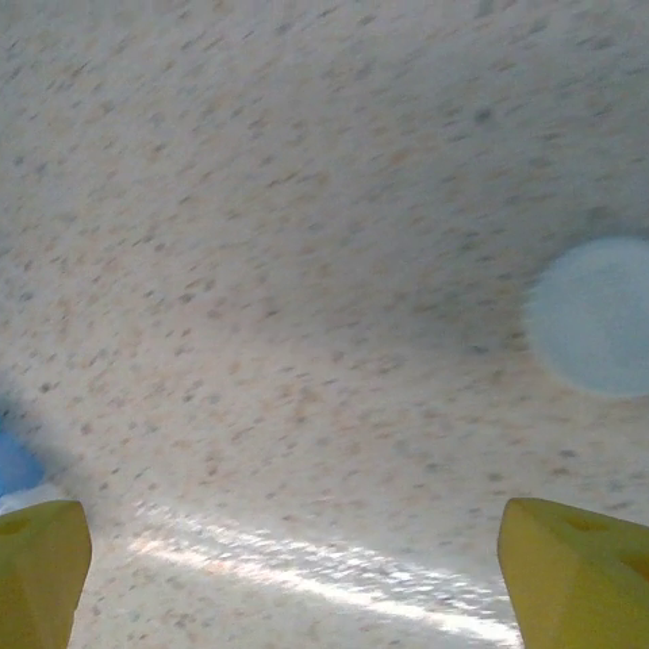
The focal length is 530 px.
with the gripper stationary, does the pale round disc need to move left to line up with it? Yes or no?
Yes
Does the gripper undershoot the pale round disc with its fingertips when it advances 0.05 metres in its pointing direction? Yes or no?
Yes
